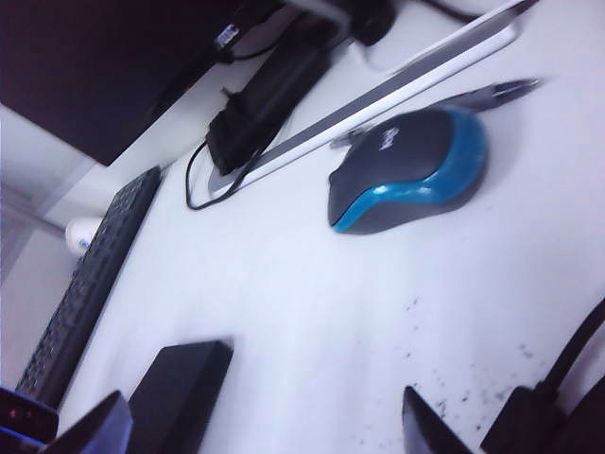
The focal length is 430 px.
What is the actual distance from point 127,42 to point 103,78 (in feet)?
0.179

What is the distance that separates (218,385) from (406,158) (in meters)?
0.181

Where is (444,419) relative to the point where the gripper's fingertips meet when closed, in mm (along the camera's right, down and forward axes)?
(60, 36, 67)

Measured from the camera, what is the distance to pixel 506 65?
9.14 inches

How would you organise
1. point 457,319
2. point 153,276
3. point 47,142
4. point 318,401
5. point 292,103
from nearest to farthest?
point 457,319
point 318,401
point 292,103
point 153,276
point 47,142

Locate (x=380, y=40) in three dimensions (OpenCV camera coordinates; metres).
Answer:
(0.059, -0.150, 0.349)

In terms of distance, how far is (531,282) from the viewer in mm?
165

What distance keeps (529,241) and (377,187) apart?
7.0 centimetres

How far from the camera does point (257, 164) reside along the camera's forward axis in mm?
386

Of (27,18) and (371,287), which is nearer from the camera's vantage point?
(371,287)

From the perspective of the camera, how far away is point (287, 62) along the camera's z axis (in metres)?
0.393

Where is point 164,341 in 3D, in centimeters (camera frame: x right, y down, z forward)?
(-11.9, 9.7, 36.0)

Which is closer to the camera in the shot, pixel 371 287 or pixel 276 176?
pixel 371 287

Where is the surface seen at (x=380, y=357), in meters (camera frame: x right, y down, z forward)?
(0.033, 0.061, 0.197)

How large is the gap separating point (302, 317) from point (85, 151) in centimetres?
37.4

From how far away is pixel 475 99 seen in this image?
0.222 metres

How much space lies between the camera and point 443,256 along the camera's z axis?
200mm

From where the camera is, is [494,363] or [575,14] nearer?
[494,363]

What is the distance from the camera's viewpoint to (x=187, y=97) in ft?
1.684

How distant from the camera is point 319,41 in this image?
0.388 metres

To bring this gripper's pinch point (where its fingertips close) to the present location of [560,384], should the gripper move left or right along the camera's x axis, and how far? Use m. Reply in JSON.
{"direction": "right", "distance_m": 0.089}

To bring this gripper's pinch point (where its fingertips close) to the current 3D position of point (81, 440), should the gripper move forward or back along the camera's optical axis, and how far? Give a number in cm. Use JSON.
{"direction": "back", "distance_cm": 1.9}

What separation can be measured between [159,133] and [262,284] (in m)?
0.367

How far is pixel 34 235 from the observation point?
84.0cm

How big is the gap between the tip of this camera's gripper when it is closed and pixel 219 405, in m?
0.190

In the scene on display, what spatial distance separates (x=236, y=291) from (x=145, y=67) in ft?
0.695

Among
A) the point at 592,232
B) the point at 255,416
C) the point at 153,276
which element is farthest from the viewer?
the point at 153,276
